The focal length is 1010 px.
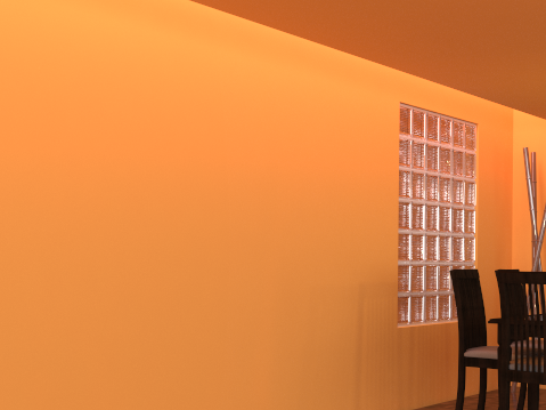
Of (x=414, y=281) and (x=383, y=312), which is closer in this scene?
(x=383, y=312)

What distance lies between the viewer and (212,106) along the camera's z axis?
426cm

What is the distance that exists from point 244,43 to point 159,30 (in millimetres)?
578

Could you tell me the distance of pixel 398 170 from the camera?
18.5 ft

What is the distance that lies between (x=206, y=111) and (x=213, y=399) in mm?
1204

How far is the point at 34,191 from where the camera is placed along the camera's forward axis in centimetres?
342

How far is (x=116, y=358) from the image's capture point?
3.73m

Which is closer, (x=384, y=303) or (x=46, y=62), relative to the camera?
(x=46, y=62)

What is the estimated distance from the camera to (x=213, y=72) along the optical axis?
4.27 meters

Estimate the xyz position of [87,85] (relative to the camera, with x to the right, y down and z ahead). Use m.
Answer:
(-0.67, -0.43, 3.64)

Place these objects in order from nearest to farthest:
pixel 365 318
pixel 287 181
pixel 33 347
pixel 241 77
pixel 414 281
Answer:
pixel 33 347 → pixel 241 77 → pixel 287 181 → pixel 365 318 → pixel 414 281

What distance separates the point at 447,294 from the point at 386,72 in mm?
1460

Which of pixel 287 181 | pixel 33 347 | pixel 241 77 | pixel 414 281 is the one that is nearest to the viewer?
pixel 33 347

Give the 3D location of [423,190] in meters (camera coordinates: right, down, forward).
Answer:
(0.87, -0.08, 5.93)

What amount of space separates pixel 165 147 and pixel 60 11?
28.2 inches

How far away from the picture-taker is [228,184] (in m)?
4.34

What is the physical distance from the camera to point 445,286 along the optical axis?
616 centimetres

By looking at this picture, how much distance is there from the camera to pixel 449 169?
624 cm

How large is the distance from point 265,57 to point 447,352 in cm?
244

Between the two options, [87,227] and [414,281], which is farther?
[414,281]

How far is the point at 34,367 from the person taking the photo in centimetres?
339

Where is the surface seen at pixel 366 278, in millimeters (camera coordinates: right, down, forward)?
(487, 383, 5323)

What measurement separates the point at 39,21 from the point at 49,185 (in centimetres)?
56
